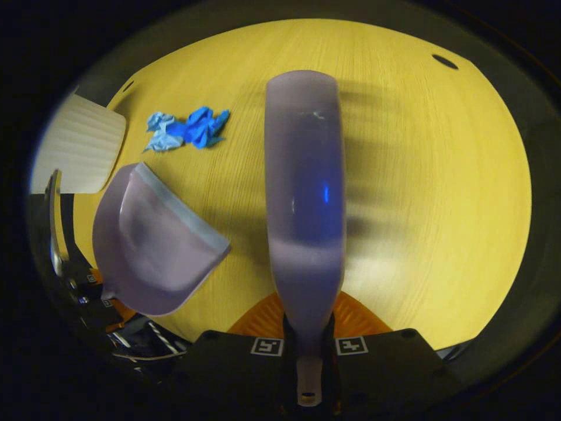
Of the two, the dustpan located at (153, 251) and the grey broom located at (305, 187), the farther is the dustpan.
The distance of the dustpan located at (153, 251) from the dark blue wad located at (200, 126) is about 18.2 cm.
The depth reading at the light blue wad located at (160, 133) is 19.8 cm.
